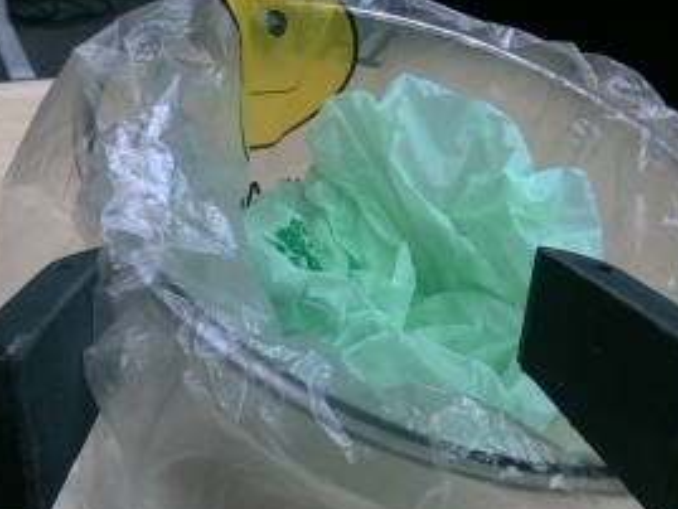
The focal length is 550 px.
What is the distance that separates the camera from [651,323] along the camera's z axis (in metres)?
0.08

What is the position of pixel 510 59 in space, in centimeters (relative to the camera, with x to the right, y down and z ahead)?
(5.6, -6.5, 18.7)

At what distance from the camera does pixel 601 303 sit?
86 mm

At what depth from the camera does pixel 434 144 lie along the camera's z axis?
176mm

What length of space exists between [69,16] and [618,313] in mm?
2230

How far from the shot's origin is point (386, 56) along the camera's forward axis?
0.19 m

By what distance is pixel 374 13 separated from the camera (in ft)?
0.59

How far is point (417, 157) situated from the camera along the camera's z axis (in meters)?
0.18

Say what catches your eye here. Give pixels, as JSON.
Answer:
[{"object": "crumpled green bag", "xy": [422, 230]}, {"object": "clear bag", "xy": [157, 177]}]

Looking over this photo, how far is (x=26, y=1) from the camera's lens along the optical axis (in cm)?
185.7

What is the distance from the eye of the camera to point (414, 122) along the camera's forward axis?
175mm

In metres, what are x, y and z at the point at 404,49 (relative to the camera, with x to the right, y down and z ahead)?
(0.022, -0.069, 0.186)

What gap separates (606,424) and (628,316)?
0.02 metres
